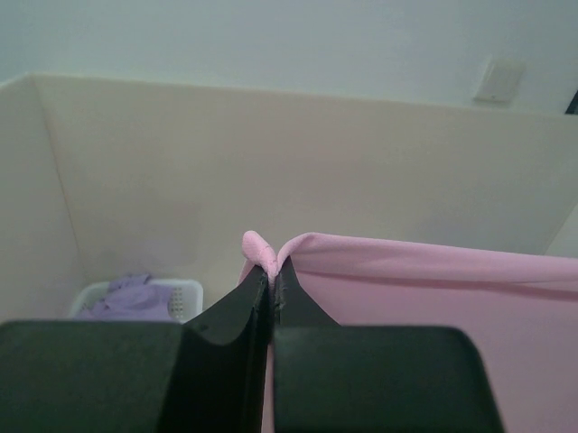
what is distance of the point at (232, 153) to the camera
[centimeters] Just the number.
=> 67.7
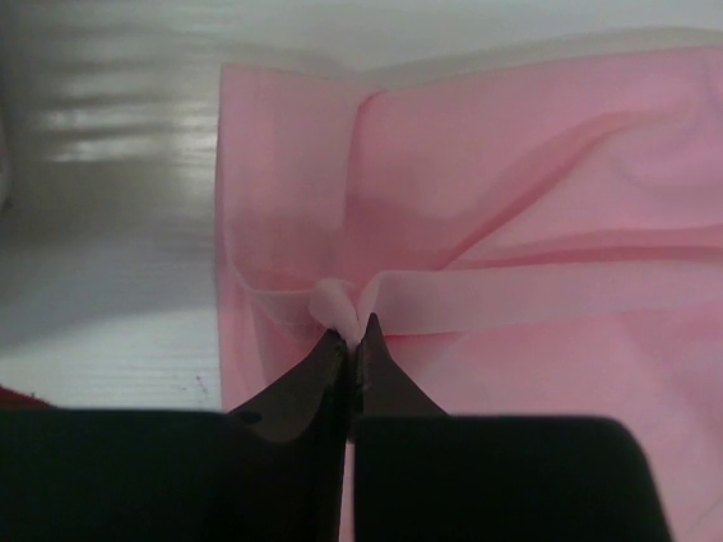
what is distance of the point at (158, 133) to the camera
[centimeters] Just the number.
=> 17.6
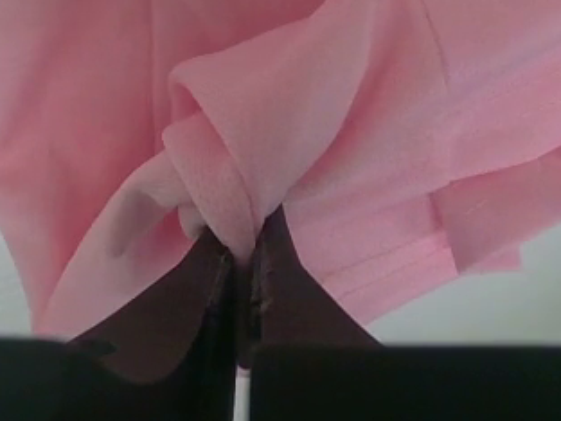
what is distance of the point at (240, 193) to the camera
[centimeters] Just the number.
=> 12.3
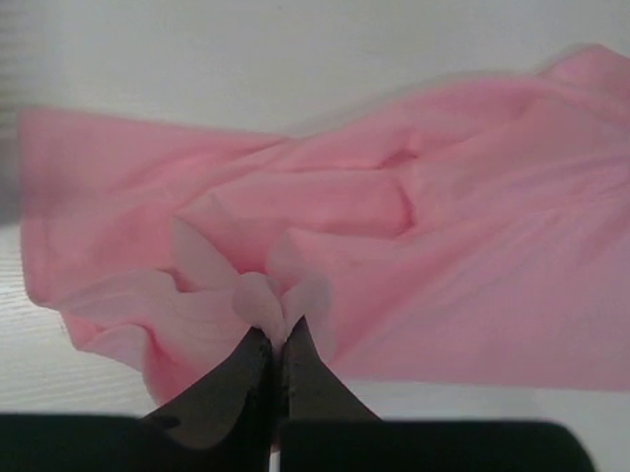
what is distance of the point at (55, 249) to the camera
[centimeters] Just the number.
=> 35.6
